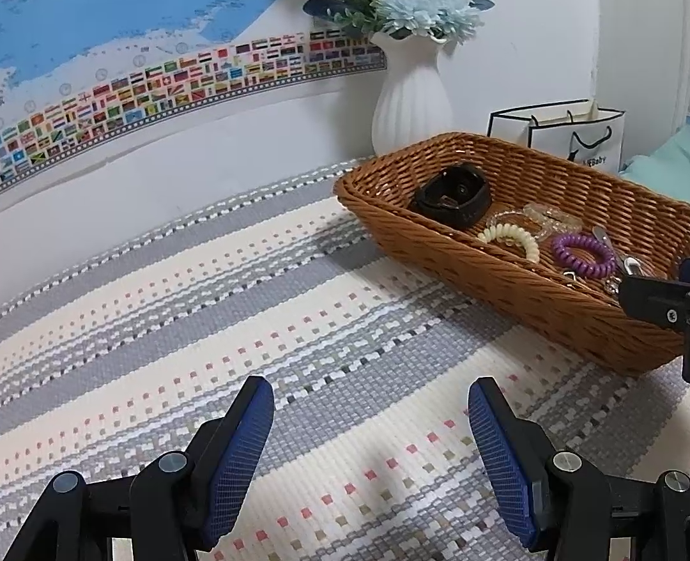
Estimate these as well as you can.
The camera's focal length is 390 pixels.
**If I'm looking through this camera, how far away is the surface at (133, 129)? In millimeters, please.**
343

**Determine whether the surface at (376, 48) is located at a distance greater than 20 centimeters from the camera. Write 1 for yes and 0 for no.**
1

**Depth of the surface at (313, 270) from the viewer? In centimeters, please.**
33.1

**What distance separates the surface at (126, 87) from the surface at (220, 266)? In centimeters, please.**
21.1

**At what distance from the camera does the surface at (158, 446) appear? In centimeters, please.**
20.7

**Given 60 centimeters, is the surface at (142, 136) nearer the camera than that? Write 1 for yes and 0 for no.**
1

